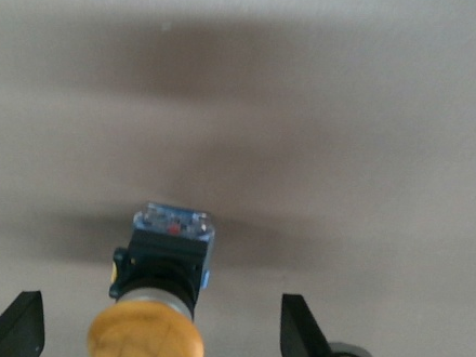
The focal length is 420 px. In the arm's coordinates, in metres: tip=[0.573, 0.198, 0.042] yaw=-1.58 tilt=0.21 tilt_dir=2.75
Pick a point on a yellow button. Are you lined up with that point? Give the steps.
Yellow button: at (144, 346)
Going straight down, the gripper lands at: (166, 306)
Error right in the image ≈ -0.003 m
Error up in the image ≈ 0.008 m, after correcting for the viewing angle (in raw pixels, the point is below the landing spot)
Image right, in the arm's axes = (cos(yaw), sin(yaw)) = (cos(-1.58), sin(-1.58)) = (-0.009, -1.000)
Image up, in the arm's axes = (-sin(yaw), cos(yaw)) = (1.000, -0.009)
Move = error right * image right + error up * image up = -0.003 * (-0.009, -1.000) + 0.008 * (1.000, -0.009) = (0.008, 0.003) m
New position = tip + move = (0.573, 0.198) + (0.008, 0.003) = (0.581, 0.201) m
Length of the move = sqrt(0.008^2 + 0.003^2) = 0.009 m
Lined up (within 0.02 m)? 0.009 < 0.02, so yes
